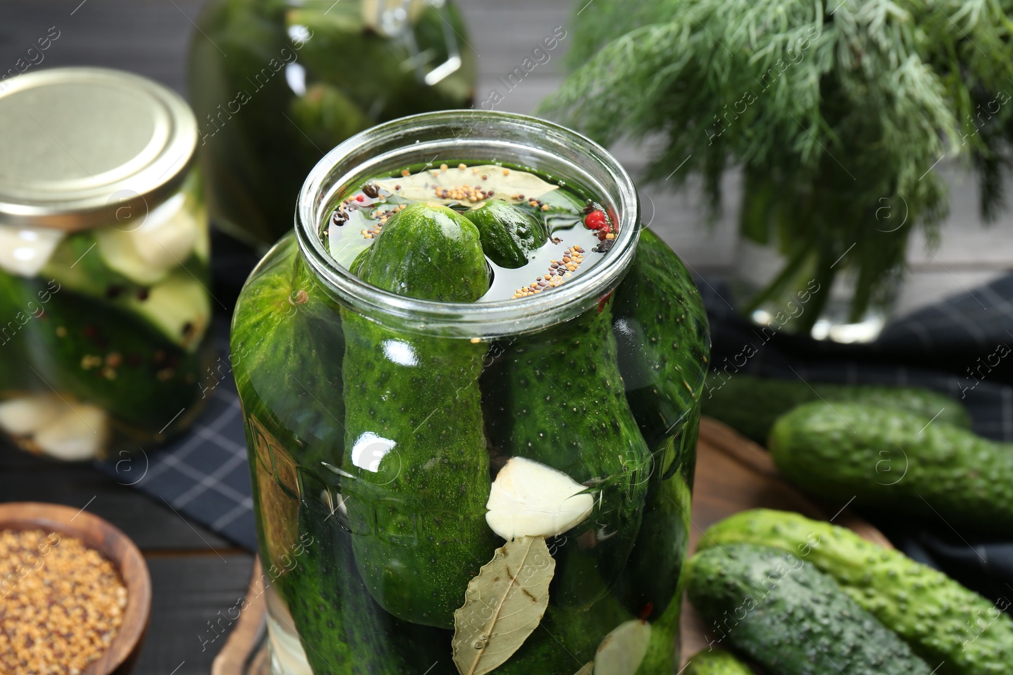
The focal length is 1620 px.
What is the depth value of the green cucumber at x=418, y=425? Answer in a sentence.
I'd say 0.386 meters.
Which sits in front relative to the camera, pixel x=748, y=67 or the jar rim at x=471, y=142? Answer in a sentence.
Pretty sure it's the jar rim at x=471, y=142.
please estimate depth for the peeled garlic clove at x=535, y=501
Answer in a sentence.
It's roughly 0.388 meters from the lens.
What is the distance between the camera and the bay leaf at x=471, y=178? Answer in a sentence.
I'd say 0.435 meters.
